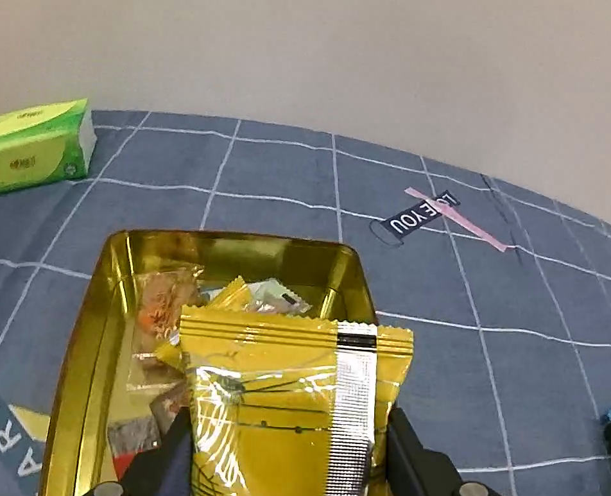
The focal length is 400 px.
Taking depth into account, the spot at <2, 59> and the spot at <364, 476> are 685 mm apart.
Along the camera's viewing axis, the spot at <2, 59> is 422 mm out.
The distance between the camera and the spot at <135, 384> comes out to 218 mm.
